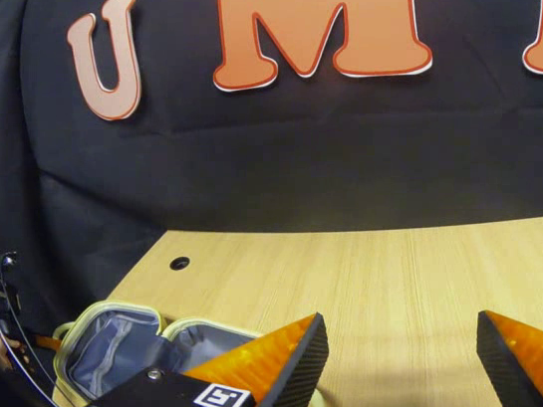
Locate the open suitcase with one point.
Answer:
(118, 338)

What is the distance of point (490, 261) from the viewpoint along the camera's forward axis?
0.471 meters

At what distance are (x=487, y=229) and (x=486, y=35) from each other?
1.438ft

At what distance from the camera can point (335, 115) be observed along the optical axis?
512 mm

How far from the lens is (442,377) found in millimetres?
323

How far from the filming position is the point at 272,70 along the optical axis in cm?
49.0

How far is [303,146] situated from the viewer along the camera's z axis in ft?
1.871

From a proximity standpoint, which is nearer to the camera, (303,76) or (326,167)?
(303,76)

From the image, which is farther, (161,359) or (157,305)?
(157,305)

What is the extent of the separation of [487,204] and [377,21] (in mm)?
451

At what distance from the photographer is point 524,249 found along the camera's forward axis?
1.501ft

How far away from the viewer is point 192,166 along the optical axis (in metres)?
0.683

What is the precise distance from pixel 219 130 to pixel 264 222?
0.253m

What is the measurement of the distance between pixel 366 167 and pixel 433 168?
0.125 meters

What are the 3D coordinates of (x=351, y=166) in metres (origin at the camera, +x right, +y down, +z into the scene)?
(0.144, -0.076, 0.570)

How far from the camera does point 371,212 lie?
627mm

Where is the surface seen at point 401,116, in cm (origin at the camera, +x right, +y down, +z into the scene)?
(20.6, -16.2, 47.7)

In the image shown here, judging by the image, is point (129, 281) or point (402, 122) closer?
point (402, 122)
